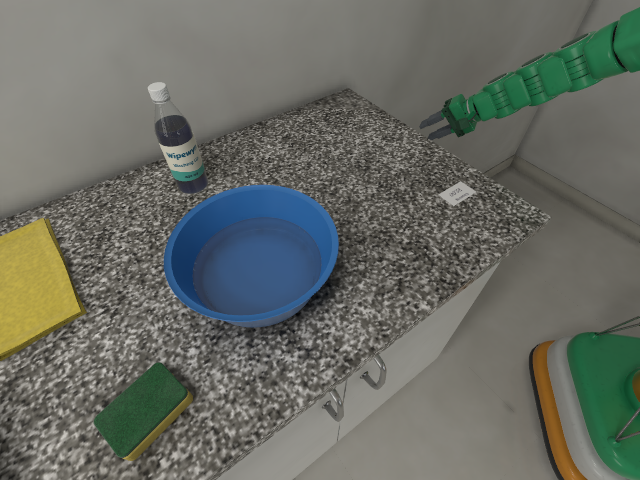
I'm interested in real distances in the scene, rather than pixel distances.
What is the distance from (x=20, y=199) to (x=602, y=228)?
2354 millimetres

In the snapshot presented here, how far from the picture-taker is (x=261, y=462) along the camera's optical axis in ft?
2.14

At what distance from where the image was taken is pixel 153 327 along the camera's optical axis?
1.739ft

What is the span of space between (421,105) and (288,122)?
0.60m

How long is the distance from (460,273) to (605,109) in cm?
165.9

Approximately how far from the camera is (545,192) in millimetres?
2013

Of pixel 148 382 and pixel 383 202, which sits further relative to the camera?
pixel 383 202

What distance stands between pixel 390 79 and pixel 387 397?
0.99m

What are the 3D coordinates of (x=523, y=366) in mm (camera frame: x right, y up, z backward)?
(800, -497, -1384)

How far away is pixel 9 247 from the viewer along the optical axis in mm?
619

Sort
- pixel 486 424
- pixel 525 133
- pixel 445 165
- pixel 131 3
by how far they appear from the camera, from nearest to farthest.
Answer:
pixel 131 3
pixel 445 165
pixel 486 424
pixel 525 133

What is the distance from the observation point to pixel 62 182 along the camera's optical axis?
0.70 m

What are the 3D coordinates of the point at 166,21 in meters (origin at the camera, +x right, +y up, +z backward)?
(-0.276, 0.393, -0.633)

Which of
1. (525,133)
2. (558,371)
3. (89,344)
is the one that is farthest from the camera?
(525,133)

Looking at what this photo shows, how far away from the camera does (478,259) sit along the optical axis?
0.60m

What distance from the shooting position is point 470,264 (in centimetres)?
59.9

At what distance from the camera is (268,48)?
77.9 centimetres

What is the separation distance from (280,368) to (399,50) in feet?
3.09

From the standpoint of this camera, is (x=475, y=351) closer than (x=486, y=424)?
No

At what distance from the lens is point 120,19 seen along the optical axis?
0.59m

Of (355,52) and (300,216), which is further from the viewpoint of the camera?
(355,52)

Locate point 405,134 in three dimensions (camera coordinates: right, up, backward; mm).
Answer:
(204, 252, -842)

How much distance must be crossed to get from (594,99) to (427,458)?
5.722 ft
